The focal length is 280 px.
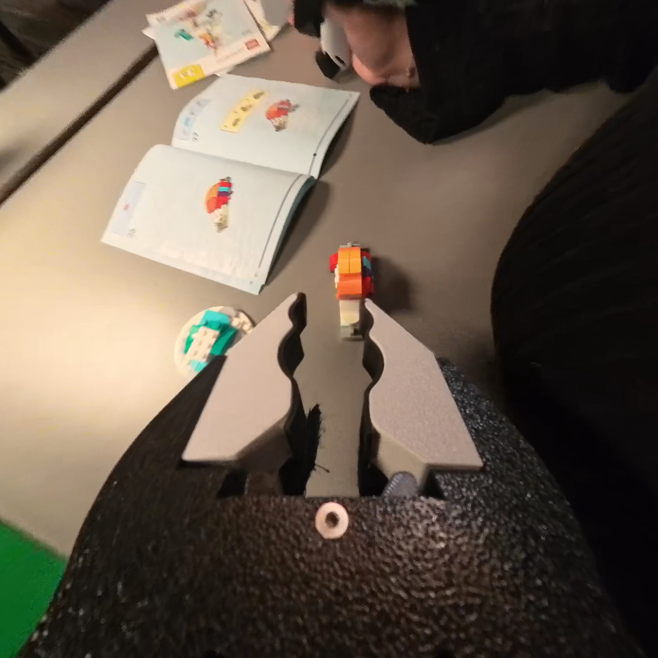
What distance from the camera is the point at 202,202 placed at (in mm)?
251

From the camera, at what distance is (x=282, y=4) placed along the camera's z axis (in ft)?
0.711

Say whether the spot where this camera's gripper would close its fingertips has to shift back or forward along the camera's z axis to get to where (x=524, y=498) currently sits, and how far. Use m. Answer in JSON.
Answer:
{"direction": "back", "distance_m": 0.096}

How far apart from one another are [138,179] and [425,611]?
0.356 m

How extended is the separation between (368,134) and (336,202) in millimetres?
87

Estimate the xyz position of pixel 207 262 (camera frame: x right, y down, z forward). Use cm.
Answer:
(-10.6, -5.8, 24.1)

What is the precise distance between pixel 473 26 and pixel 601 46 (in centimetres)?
10.9

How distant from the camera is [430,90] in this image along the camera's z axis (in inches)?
9.78

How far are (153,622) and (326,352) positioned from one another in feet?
0.560

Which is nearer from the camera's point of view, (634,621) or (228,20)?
(634,621)

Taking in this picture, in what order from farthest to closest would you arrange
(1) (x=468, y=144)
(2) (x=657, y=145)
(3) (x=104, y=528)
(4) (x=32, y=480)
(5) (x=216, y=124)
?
(5) (x=216, y=124), (1) (x=468, y=144), (4) (x=32, y=480), (2) (x=657, y=145), (3) (x=104, y=528)

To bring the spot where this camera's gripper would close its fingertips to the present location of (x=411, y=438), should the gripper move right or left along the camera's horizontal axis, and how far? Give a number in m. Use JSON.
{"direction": "right", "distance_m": 0.020}

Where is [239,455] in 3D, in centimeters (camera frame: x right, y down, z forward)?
(-2.1, 2.9, 6.4)

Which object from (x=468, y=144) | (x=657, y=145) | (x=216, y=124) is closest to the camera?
(x=657, y=145)

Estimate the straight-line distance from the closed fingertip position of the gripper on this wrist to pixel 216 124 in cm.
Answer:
26.6

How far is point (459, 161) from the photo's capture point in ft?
0.821

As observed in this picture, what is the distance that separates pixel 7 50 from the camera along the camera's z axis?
1.893m

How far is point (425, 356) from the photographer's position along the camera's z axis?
0.311 ft

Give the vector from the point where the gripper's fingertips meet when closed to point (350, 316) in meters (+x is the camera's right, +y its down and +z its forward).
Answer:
(0.015, 0.006, 0.046)

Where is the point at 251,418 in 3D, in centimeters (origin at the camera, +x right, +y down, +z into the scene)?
(-2.0, 2.4, 7.3)

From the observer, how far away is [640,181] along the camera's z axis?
0.106 meters

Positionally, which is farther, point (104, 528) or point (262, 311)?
point (262, 311)

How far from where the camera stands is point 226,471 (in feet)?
0.200

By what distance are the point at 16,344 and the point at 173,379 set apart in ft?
0.507

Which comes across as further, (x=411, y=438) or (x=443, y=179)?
(x=443, y=179)

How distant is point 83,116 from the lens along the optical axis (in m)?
0.336

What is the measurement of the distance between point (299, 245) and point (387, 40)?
19.6cm
